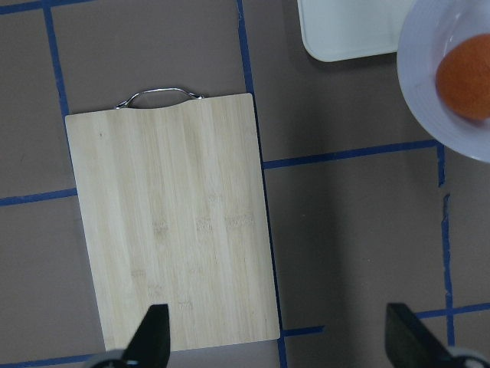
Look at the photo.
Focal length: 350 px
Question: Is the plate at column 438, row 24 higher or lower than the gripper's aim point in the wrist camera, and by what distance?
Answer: Up by 204 mm

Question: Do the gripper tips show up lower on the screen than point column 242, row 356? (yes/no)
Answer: No

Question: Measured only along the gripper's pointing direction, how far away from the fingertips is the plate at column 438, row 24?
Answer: ~248 mm

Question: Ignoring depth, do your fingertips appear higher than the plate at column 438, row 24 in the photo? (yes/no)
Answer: No

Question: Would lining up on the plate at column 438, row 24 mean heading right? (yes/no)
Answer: Yes

